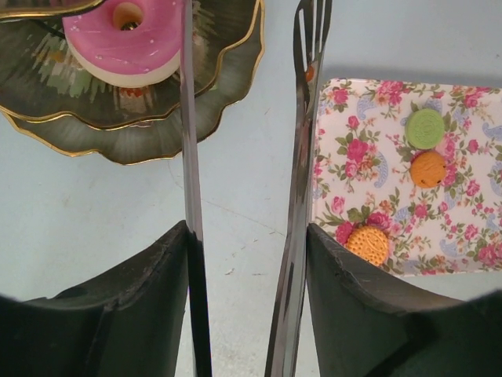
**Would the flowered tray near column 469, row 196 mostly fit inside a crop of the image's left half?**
no

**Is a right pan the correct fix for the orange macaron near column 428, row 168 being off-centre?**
yes

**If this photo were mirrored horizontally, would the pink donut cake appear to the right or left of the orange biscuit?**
right

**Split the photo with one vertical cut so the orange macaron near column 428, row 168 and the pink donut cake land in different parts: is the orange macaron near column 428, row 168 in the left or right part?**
right

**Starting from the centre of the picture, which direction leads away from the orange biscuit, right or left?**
left

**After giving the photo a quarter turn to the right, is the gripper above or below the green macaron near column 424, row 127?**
above

